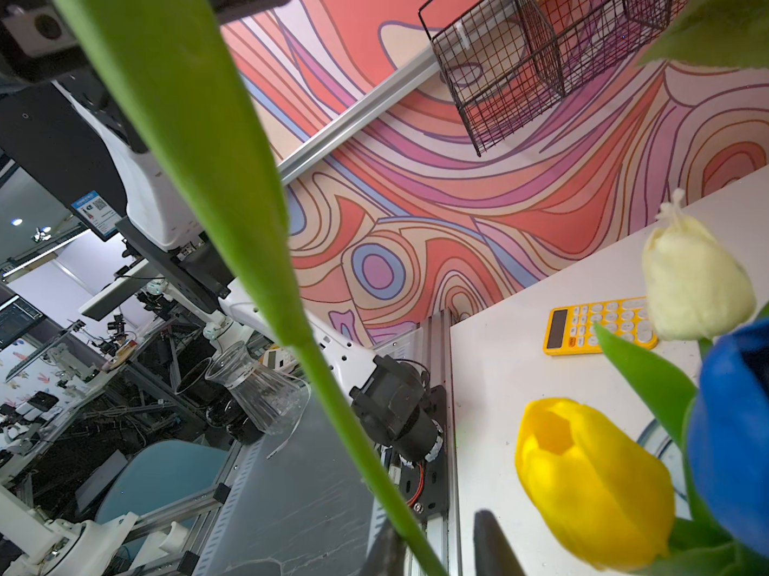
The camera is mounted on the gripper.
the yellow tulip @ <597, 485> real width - 2.9 centimetres
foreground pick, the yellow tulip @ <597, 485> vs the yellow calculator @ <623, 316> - the yellow tulip
